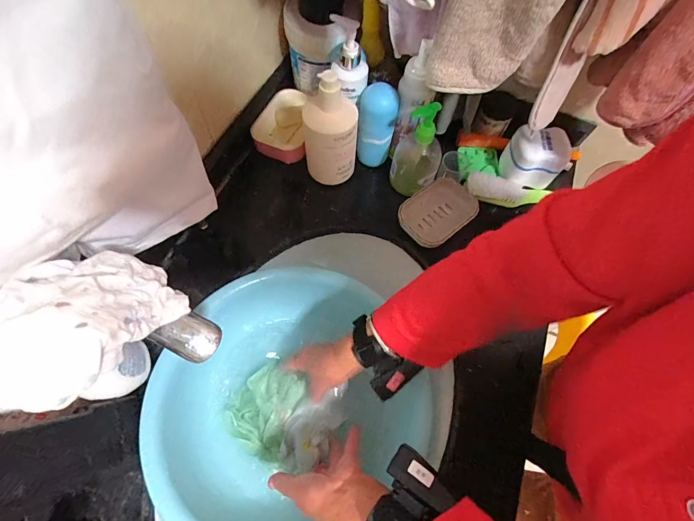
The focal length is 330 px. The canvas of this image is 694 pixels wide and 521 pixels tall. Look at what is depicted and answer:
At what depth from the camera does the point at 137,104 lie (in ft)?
0.936

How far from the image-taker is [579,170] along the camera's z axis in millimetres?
628

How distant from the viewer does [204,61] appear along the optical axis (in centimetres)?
44.7

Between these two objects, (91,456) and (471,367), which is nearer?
(91,456)

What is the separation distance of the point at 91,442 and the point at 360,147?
0.492 meters

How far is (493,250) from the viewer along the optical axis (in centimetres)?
29.0

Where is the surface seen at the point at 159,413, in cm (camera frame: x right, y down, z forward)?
(-23.4, 19.1, 41.8)

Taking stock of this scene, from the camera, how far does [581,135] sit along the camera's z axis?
562 mm

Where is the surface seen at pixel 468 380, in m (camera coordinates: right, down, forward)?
(0.156, 0.154, 0.428)

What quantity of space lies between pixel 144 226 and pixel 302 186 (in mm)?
245

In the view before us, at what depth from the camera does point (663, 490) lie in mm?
190

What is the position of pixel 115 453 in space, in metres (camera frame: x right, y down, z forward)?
(-0.245, 0.204, 0.353)

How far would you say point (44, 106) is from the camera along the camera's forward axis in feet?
0.746

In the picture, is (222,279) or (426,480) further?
(222,279)

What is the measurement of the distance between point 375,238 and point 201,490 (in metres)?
0.396

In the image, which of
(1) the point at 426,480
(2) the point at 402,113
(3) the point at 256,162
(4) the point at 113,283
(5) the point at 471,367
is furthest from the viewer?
(3) the point at 256,162

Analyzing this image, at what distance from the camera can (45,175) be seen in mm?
237

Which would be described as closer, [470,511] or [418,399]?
[470,511]

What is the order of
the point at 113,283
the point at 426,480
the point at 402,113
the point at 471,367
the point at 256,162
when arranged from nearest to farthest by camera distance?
1. the point at 113,283
2. the point at 426,480
3. the point at 471,367
4. the point at 402,113
5. the point at 256,162

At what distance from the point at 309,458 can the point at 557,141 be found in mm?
575

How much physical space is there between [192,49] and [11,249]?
1.081 ft

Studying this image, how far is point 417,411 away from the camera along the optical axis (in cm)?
46.7

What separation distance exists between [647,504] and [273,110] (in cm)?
61.9
